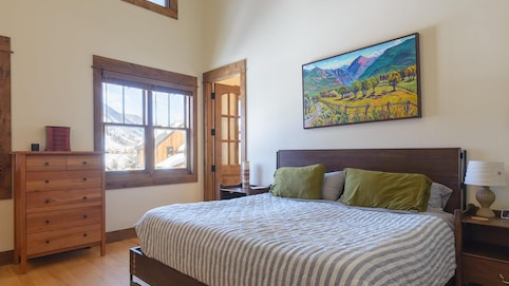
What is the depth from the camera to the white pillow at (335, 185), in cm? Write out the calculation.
Opposite edges: (333, 171), (333, 201)
True span parallel to the image plane: about 28.7 cm
Span in the image = 201 - 171 = 30 px
Focal length: about 310 px
Distance = focal length * true span / span in the image = 310 * 28.7 / 30 = 296.6 cm
